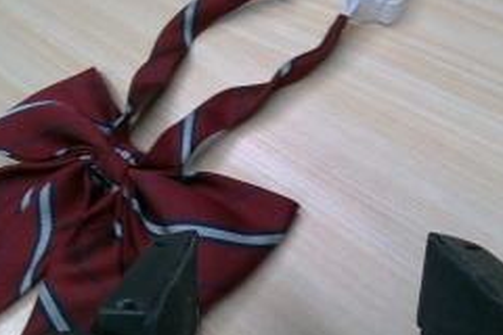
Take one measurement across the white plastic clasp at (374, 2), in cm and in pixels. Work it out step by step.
True size ≈ 2.5 cm
Edge pixels: (344, 2), (403, 2)
Apparent size = 403 − 344 = 59 px
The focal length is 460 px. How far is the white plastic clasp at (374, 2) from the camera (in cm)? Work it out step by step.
Distance from the camera = focal length × true size / apparent size = 460 × 2.5 / 59 = 19.5 cm
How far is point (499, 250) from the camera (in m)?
0.15
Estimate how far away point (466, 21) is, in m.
0.19
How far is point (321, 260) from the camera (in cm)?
15.9
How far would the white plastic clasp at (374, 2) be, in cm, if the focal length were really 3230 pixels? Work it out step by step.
Distance from the camera = focal length × true size / apparent size = 3230 × 2.5 / 59 = 136.9 cm
